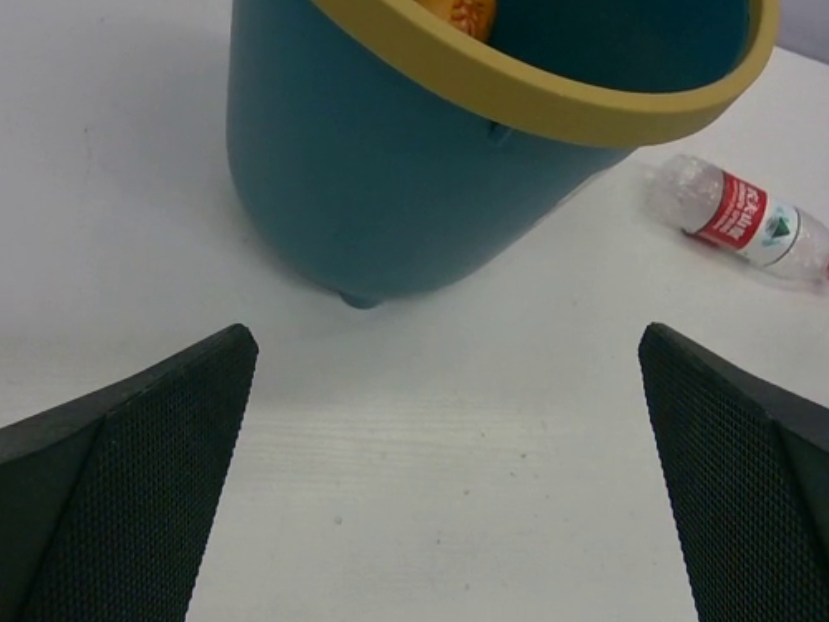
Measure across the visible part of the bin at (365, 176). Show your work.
True size ≈ 24.5 cm
Edge pixels: (227, 83), (751, 83)
Size in the image = 751 − 227 = 524 px
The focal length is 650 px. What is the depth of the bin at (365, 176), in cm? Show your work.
Depth = focal length × true size ÷ size in the image = 650 × 24.5 ÷ 524 = 30.4 cm
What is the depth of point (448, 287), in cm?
48.4
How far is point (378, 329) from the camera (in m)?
0.448
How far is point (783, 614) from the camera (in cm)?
8.3
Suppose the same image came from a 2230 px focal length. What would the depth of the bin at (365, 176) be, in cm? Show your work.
Depth = focal length × true size ÷ size in the image = 2230 × 24.5 ÷ 524 = 104.3 cm
